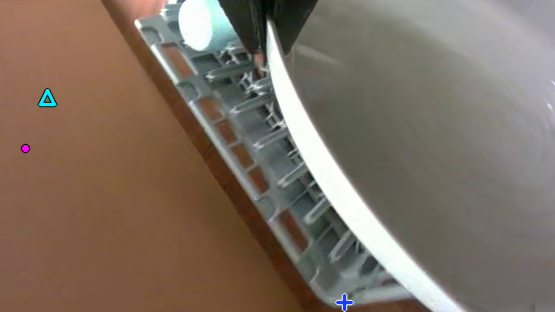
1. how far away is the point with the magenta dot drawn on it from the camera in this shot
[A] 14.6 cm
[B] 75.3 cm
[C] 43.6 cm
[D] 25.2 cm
C
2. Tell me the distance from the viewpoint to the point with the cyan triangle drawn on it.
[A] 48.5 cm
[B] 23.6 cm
A
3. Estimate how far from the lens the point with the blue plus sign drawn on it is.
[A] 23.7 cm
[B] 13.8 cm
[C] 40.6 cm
C
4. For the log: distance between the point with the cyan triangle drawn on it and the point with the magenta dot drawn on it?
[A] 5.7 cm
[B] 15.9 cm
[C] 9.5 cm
C
